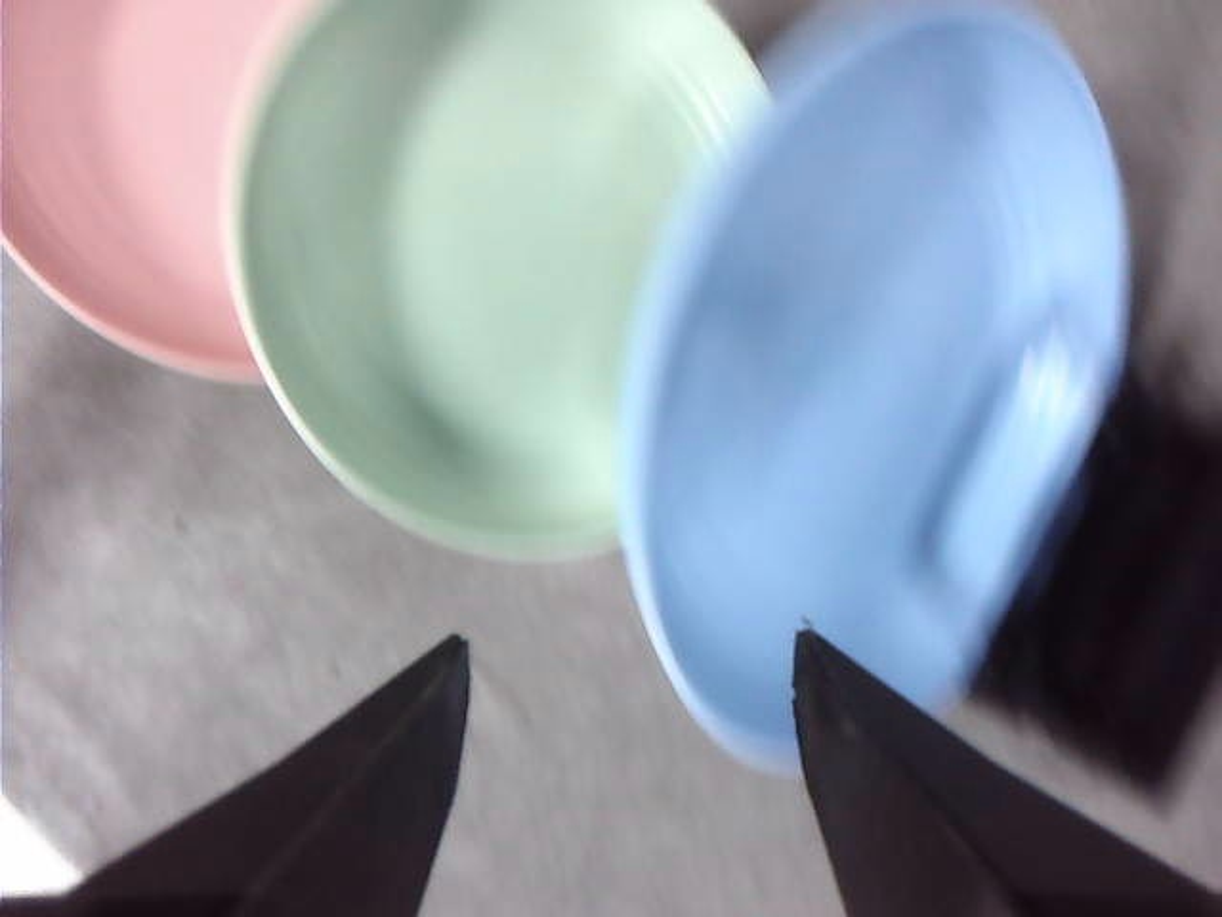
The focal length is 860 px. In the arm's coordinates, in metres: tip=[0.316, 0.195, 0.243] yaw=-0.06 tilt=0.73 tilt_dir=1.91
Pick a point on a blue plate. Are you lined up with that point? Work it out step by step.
Blue plate: at (900, 363)
Going straight down, the gripper lands at: (763, 687)
Gap right in the image ≈ 0.039 m
Gap up in the image ≈ 0.094 m
Image right, in the arm's axes = (cos(yaw), sin(yaw)) = (cos(-0.06), sin(-0.06)) = (0.998, -0.060)
Image up, in the arm's axes = (-sin(yaw), cos(yaw)) = (0.060, 0.998)
Move = gap right × image right + gap up × image up = 0.039 × (0.998, -0.060) + 0.094 × (0.060, 0.998) = (0.045, 0.091) m
New position = tip + move = (0.316, 0.195) + (0.045, 0.091) = (0.361, 0.286) m
Length of the move = √(0.045² + 0.091²) = 0.102 m
Lined up (within 0.02 m)? 0.102 ≥ 0.02, so no
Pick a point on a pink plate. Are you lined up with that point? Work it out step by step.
Pink plate: at (115, 172)
Going straight down, the gripper lands at: (763, 687)
Gap right in the image ≈ -0.247 m
Gap up in the image ≈ 0.198 m
Image right, in the arm's axes = (cos(yaw), sin(yaw)) = (cos(-0.06), sin(-0.06)) = (0.998, -0.060)
Image up, in the arm's axes = (-sin(yaw), cos(yaw)) = (0.060, 0.998)
Move = gap right × image right + gap up × image up = -0.247 × (0.998, -0.060) + 0.198 × (0.060, 0.998) = (-0.235, 0.212) m
New position = tip + move = (0.316, 0.195) + (-0.235, 0.212) = (0.081, 0.407) m
Length of the move = √((-0.235)² + 0.212²) = 0.316 m
Lined up (within 0.02 m)? 0.316 ≥ 0.02, so no
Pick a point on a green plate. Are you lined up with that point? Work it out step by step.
Green plate: at (485, 258)
Going straight down, the gripper lands at: (763, 687)
Gap right in the image ≈ -0.094 m
Gap up in the image ≈ 0.145 m
Image right, in the arm's axes = (cos(yaw), sin(yaw)) = (cos(-0.06), sin(-0.06)) = (0.998, -0.060)
Image up, in the arm's axes = (-sin(yaw), cos(yaw)) = (0.060, 0.998)
Move = gap right × image right + gap up × image up = -0.094 × (0.998, -0.060) + 0.145 × (0.060, 0.998) = (-0.085, 0.150) m
New position = tip + move = (0.316, 0.195) + (-0.085, 0.150) = (0.231, 0.345) m
Length of the move = √((-0.085)² + 0.150²) = 0.172 m
Lined up (within 0.02 m)? 0.172 ≥ 0.02, so no
